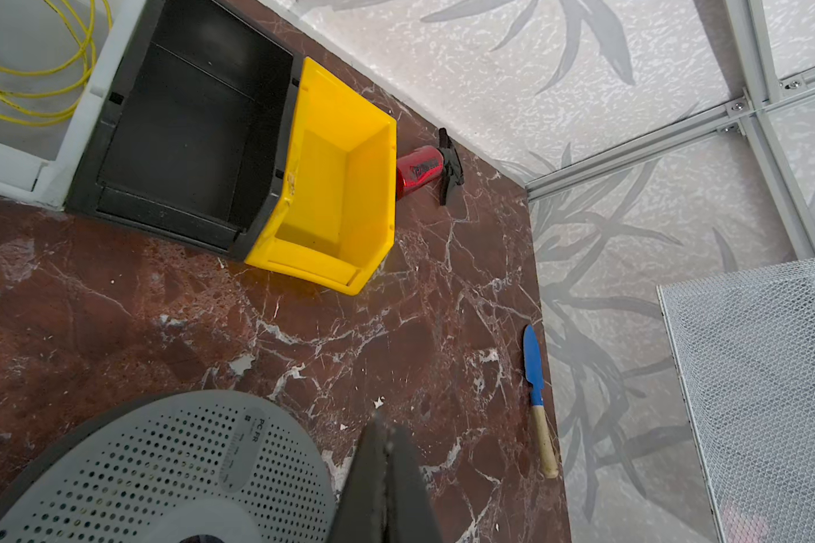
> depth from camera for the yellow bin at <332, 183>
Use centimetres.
44.2
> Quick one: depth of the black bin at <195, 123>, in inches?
13.7
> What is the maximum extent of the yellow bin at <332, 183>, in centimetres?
18.3
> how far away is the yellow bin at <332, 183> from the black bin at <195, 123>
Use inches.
6.0
